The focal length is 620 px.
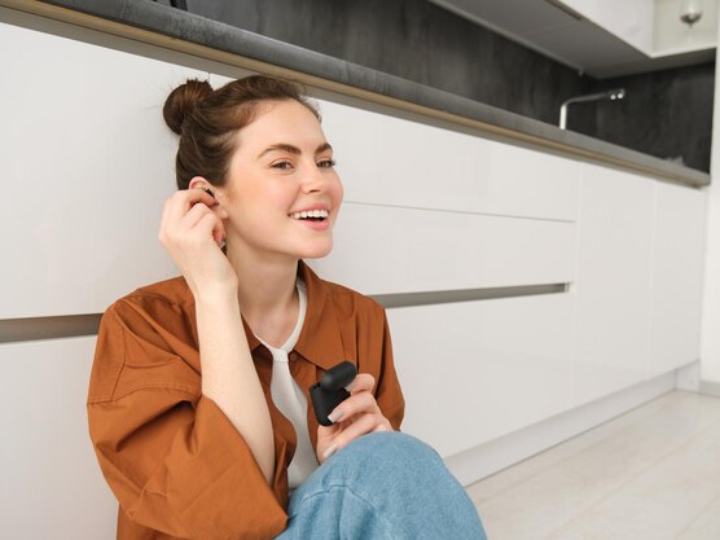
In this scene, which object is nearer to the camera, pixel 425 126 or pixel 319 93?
pixel 319 93

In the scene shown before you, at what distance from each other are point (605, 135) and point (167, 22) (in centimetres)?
282

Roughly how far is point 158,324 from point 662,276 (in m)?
2.22

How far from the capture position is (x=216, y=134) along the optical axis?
2.81 feet

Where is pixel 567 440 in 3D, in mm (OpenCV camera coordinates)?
(688, 566, 2082)

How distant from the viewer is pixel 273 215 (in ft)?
2.72

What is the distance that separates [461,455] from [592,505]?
1.11 ft

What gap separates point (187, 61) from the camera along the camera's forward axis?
958mm

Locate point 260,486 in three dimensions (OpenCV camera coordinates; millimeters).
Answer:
(-104, 227, 651)

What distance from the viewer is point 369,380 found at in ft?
2.65

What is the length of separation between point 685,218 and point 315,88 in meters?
2.01

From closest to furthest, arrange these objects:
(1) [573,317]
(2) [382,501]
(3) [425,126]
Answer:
(2) [382,501]
(3) [425,126]
(1) [573,317]

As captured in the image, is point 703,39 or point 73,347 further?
point 703,39

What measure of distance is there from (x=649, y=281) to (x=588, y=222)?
22.9 inches

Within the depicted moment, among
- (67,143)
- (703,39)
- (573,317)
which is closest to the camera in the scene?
(67,143)

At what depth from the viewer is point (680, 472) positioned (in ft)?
5.94

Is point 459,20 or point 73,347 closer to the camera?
point 73,347

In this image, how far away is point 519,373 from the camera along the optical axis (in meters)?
1.71

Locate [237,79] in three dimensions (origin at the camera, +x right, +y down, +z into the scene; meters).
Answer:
(-0.19, -0.29, 0.96)

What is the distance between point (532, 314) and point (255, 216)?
1.12 metres

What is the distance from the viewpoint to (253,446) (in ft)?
2.27

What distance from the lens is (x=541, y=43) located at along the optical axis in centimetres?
274

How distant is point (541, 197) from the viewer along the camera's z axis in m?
1.75
